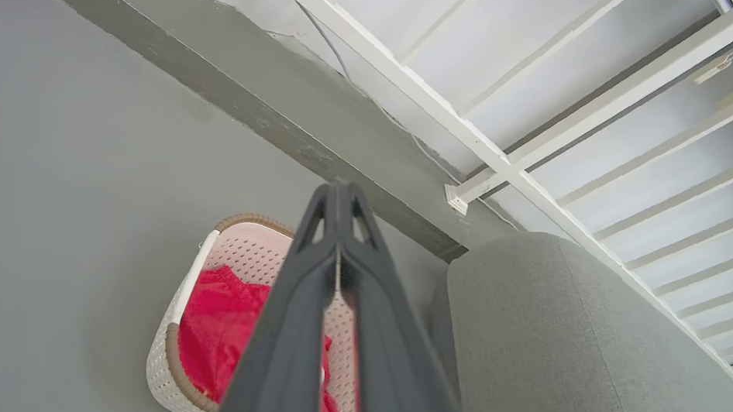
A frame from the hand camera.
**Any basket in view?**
Yes

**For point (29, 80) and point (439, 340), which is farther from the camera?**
Point (439, 340)

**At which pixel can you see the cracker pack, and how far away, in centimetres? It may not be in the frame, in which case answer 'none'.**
none

